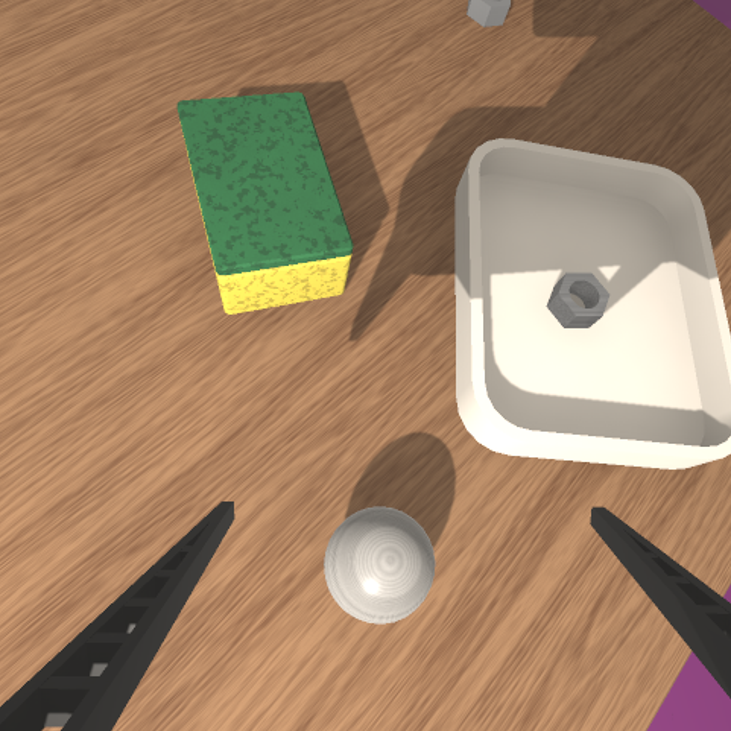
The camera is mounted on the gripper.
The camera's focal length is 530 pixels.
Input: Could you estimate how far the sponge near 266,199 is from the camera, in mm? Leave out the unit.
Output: 234
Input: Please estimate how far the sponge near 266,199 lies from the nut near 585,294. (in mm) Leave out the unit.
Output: 171
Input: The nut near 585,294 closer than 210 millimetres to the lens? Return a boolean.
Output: false
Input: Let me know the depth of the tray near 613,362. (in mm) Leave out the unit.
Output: 273
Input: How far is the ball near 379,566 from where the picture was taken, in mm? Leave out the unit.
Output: 180
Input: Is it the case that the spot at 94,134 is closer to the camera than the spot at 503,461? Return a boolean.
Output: false
